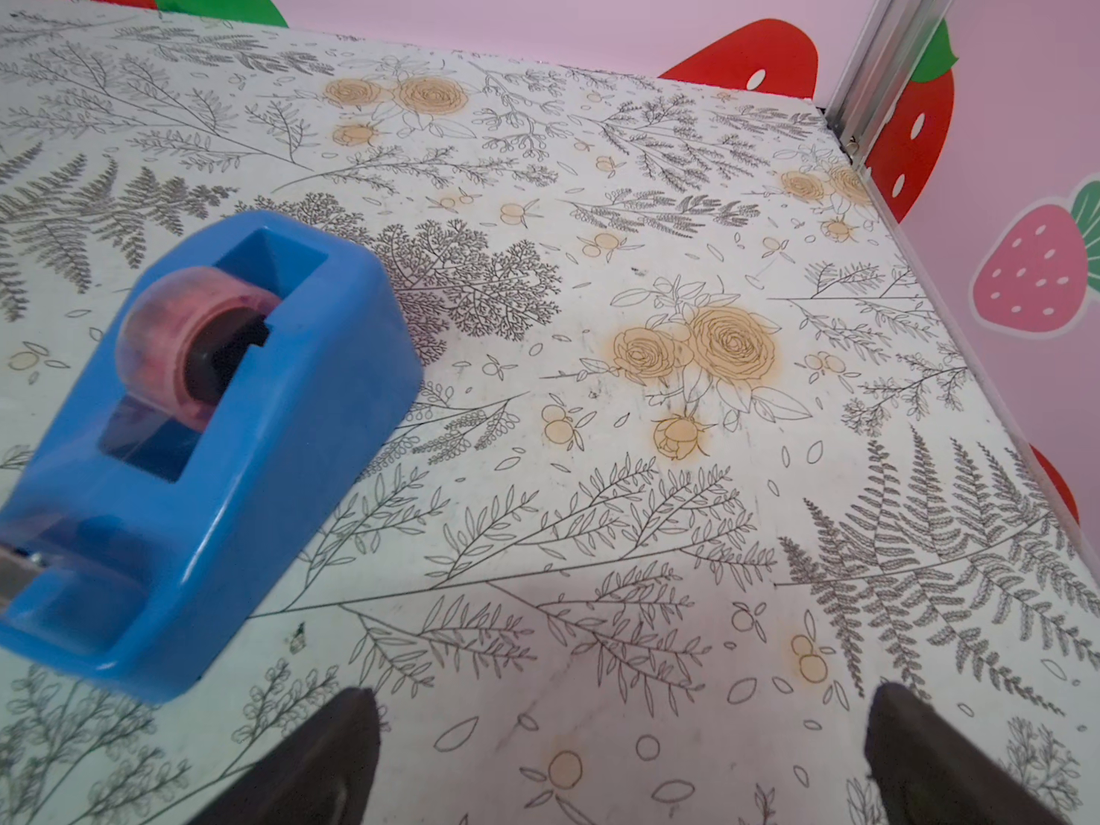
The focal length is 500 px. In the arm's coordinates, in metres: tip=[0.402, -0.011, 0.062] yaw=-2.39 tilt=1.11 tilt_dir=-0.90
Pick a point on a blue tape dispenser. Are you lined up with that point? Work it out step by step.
Blue tape dispenser: at (186, 478)
Going straight down, the gripper lands at: (588, 755)
Error right in the picture: about -0.103 m
Error up in the picture: about 0.046 m
Picture right, in the arm's axes = (cos(yaw), sin(yaw)) = (cos(-2.39), sin(-2.39)) = (-0.731, -0.683)
Picture up, in the arm's axes = (-sin(yaw), cos(yaw)) = (0.683, -0.731)
Move = error right * picture right + error up * picture up = -0.103 * (-0.731, -0.683) + 0.046 * (0.683, -0.731) = (0.107, 0.037) m
Target = tip + move = (0.402, -0.011) + (0.107, 0.037) = (0.509, 0.026) m
Length of the move = sqrt(0.107^2 + 0.037^2) = 0.113 m
Lined up (within 0.02 m)? 0.113 >= 0.02, so no
